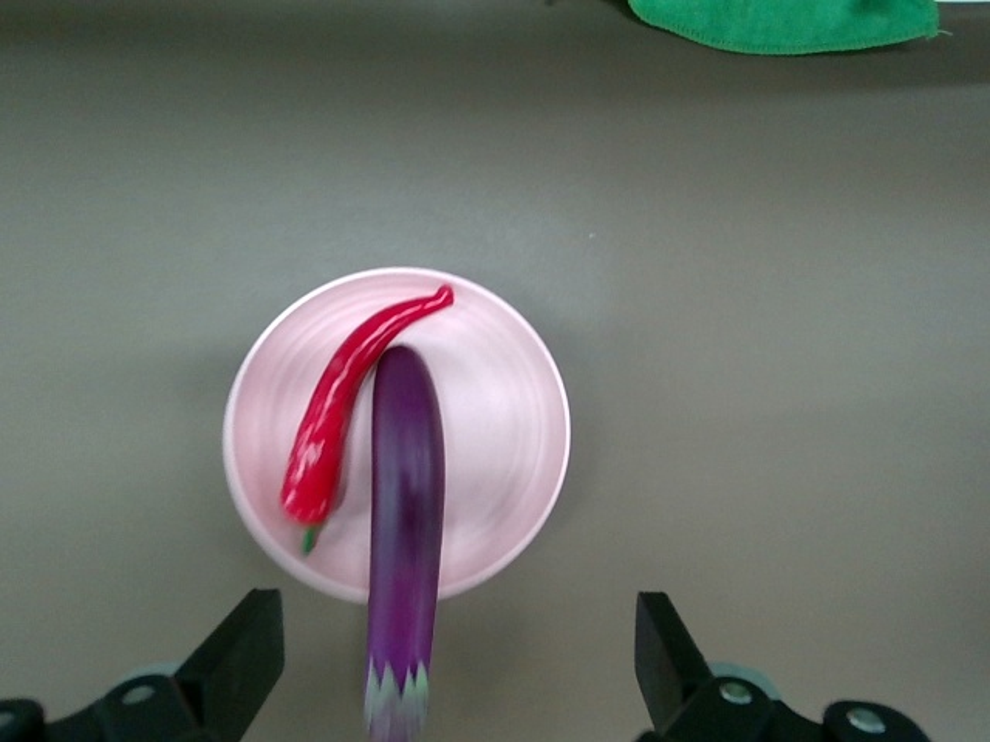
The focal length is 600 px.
The eggplant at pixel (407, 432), relative to the gripper: left side or right side? left
How much up-down offset separates the eggplant from the TCP's approach line in the tool frame? up: 18 millimetres
Would the pink plate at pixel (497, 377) remain out ahead of the end effector after it moves 100 millimetres forward? yes
Range to the eggplant? 326 millimetres
Side offset from my fingertips to the pink plate? right: 8 millimetres
Please find the distance between the chili pepper at pixel (314, 467) and the gripper's fingertips. 203 millimetres
How far above or below the gripper's pointing line is the pink plate in the wrist camera image? up: 43 millimetres
